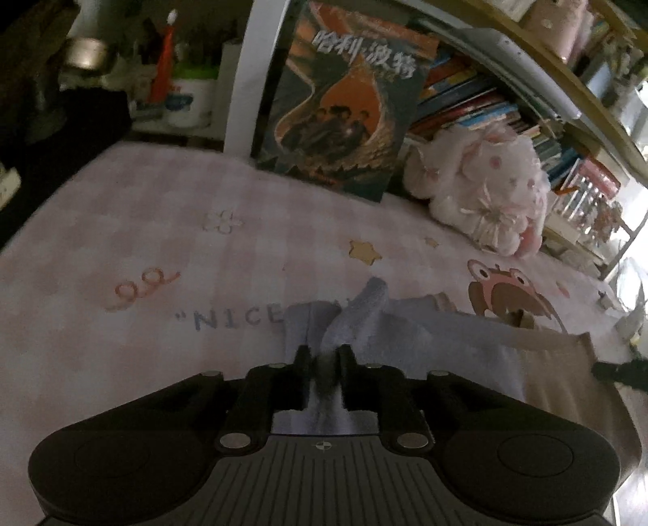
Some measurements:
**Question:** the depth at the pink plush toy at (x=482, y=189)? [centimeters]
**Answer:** The depth is 35.1 cm.

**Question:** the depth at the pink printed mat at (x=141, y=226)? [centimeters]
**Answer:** The depth is 23.2 cm.

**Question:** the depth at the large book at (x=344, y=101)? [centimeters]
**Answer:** The depth is 31.1 cm.

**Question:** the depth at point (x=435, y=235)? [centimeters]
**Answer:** The depth is 37.4 cm.

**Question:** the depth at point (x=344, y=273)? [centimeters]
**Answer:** The depth is 26.7 cm.

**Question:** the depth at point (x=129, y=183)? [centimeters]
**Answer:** The depth is 26.9 cm.

